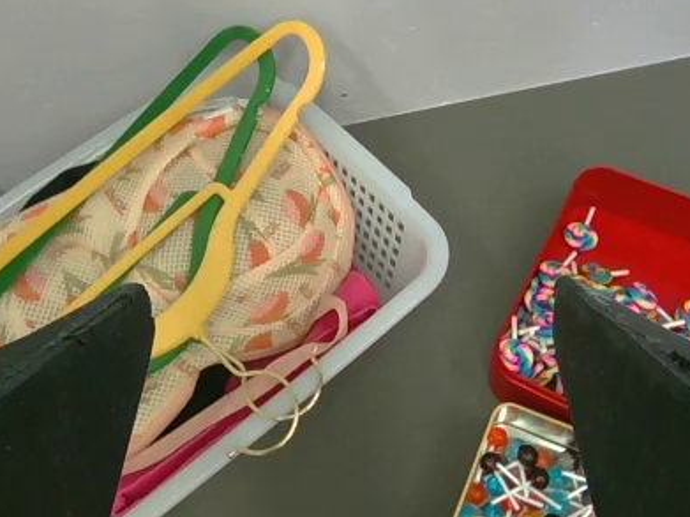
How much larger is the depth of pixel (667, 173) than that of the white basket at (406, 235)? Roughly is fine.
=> 11 cm farther.
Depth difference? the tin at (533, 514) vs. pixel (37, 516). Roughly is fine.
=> by 35 cm
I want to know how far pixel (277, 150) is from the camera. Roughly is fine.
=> It's about 47 cm away.
